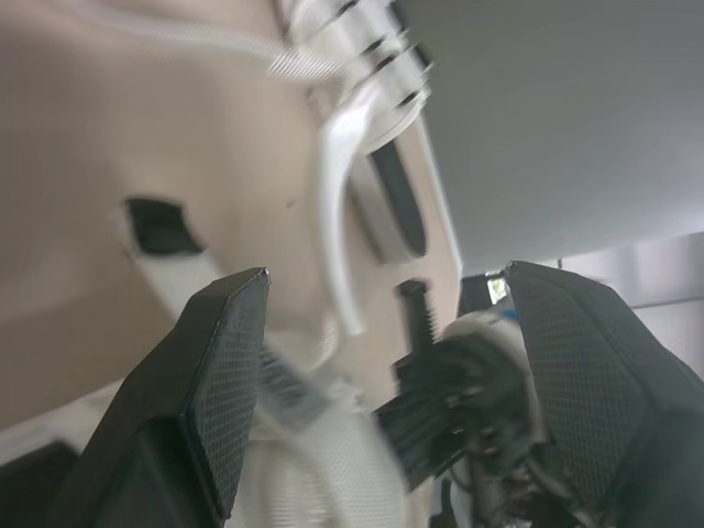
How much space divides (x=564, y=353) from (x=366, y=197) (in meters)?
0.288

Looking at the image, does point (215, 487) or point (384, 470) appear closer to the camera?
point (215, 487)

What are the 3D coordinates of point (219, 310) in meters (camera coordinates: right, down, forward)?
(-0.023, 0.007, 0.073)

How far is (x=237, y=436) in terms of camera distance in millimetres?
75

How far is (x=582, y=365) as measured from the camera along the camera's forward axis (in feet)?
0.232

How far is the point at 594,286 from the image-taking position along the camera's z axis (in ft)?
0.253

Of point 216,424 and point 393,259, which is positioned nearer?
point 216,424

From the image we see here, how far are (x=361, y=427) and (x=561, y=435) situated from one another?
8.0 centimetres

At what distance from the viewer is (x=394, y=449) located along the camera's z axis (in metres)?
0.163

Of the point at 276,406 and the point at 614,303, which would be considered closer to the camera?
the point at 614,303

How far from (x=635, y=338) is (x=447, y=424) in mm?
134

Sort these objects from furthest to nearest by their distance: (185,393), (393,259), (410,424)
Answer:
1. (393,259)
2. (410,424)
3. (185,393)

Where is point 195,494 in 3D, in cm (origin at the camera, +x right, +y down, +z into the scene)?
(-2.4, 3.3, 6.3)

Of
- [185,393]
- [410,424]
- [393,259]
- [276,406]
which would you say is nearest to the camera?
[185,393]

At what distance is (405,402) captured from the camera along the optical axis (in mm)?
188

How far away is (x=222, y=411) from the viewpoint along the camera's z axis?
0.224ft

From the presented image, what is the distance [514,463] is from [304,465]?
0.115m

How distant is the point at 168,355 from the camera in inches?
2.58

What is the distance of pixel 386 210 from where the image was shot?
0.356 meters

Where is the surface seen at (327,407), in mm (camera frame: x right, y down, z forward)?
(-9, 43, 133)

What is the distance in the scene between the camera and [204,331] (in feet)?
0.225

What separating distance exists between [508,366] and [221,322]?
0.506 ft

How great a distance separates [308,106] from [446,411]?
23.9 cm
